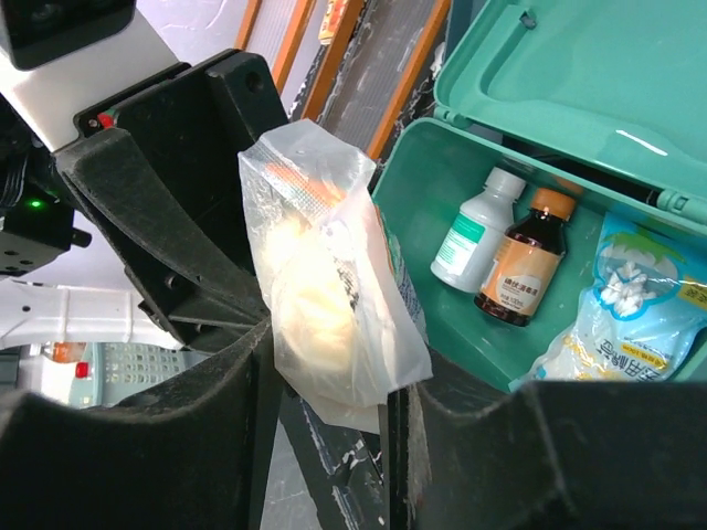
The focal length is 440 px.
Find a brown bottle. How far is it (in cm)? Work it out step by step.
Pixel: (521, 271)
Endpoints: (502, 243), (557, 268)
Span in the image = √((557 − 502)² + (268 − 243)²) = 60 px
Physical span ≈ 4.2 cm
Distance from the camera = focal length × physical span ÷ span in the image = 440 × 4.2 ÷ 60 = 30.8 cm
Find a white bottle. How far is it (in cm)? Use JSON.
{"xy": [475, 243], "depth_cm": 34.1}
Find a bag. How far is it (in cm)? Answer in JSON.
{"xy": [326, 309], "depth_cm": 10.2}
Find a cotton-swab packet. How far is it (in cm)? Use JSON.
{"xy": [620, 320], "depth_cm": 26.6}
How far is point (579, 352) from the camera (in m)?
0.283
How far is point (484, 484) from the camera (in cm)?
5.0
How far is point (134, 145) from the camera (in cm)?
13.7
